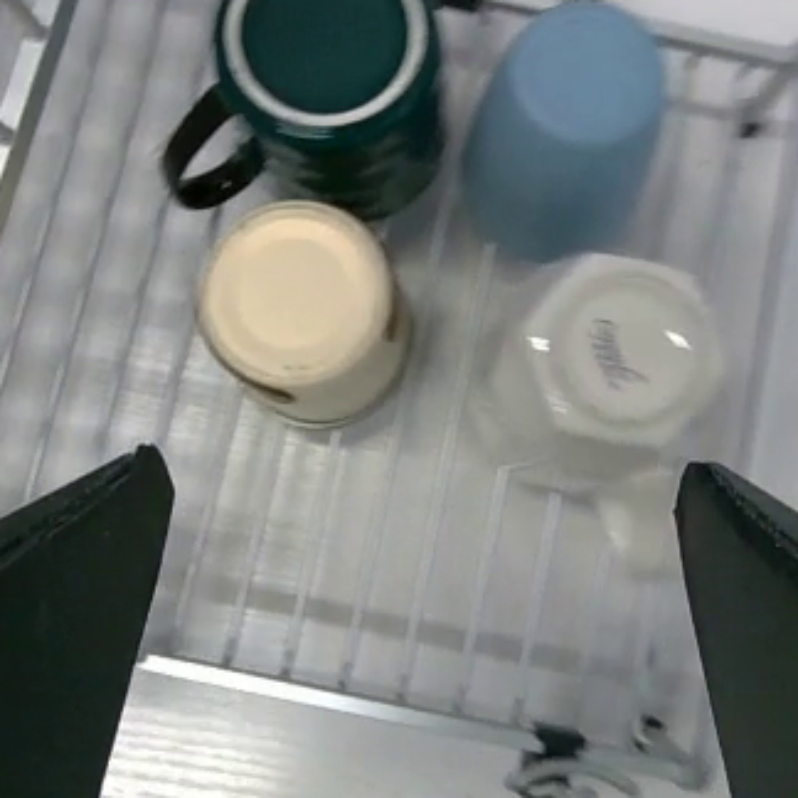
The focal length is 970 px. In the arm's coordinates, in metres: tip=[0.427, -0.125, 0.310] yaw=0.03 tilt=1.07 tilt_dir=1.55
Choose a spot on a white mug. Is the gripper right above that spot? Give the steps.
White mug: pixel (301, 309)
Where the gripper would land: (393, 519)
Error right in the image ≈ -0.034 m
Error up in the image ≈ 0.066 m
Image right, in the arm's axes = (cos(yaw), sin(yaw)) = (cos(0.03), sin(0.03)) = (1.000, 0.030)
Image up, in the arm's axes = (-sin(yaw), cos(yaw)) = (-0.030, 1.000)
Move = error right × image right + error up × image up = -0.034 × (1.000, 0.030) + 0.066 × (-0.030, 1.000) = (-0.036, 0.065) m
Goal = tip + move = (0.427, -0.125) + (-0.036, 0.065) = (0.391, -0.060) m
Length of the move = √((-0.036)² + 0.065²) = 0.074 m
Lined up (within 0.02 m)? 0.074 ≥ 0.02, so no
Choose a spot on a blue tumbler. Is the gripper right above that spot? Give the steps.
Blue tumbler: pixel (565, 134)
Where the gripper would land: (393, 519)
Error right in the image ≈ 0.051 m
Error up in the image ≈ 0.121 m
Image right, in the arm's axes = (cos(yaw), sin(yaw)) = (cos(0.03), sin(0.03)) = (1.000, 0.030)
Image up, in the arm's axes = (-sin(yaw), cos(yaw)) = (-0.030, 1.000)
Move = error right × image right + error up × image up = 0.051 × (1.000, 0.030) + 0.121 × (-0.030, 1.000) = (0.047, 0.123) m
Goal = tip + move = (0.427, -0.125) + (0.047, 0.123) = (0.474, -0.002) m
Length of the move = √(0.047² + 0.123²) = 0.132 m
Lined up (within 0.02 m)? 0.132 ≥ 0.02, so no
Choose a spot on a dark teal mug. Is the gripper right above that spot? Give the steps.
Dark teal mug: pixel (323, 38)
Where the gripper would land: (393, 519)
Error right in the image ≈ -0.030 m
Error up in the image ≈ 0.162 m
Image right, in the arm's axes = (cos(yaw), sin(yaw)) = (cos(0.03), sin(0.03)) = (1.000, 0.030)
Image up, in the arm's axes = (-sin(yaw), cos(yaw)) = (-0.030, 1.000)
Move = error right × image right + error up × image up = -0.030 × (1.000, 0.030) + 0.162 × (-0.030, 1.000) = (-0.035, 0.161) m
Goal = tip + move = (0.427, -0.125) + (-0.035, 0.161) = (0.392, 0.036) m
Length of the move = √((-0.035)² + 0.161²) = 0.165 m
Lined up (within 0.02 m)? 0.165 ≥ 0.02, so no
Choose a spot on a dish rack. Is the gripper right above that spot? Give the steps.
Dish rack: pixel (23, 375)
Where the gripper would land: (393, 519)
Error right in the image ≈ -0.171 m
Error up in the image ≈ 0.063 m
Image right, in the arm's axes = (cos(yaw), sin(yaw)) = (cos(0.03), sin(0.03)) = (1.000, 0.030)
Image up, in the arm's axes = (-sin(yaw), cos(yaw)) = (-0.030, 1.000)
Move = error right × image right + error up × image up = -0.171 × (1.000, 0.030) + 0.063 × (-0.030, 1.000) = (-0.173, 0.058) m
Goal = tip + move = (0.427, -0.125) + (-0.173, 0.058) = (0.254, -0.067) m
Length of the move = √((-0.173)² + 0.058²) = 0.182 m
Lined up (within 0.02 m)? 0.182 ≥ 0.02, so no
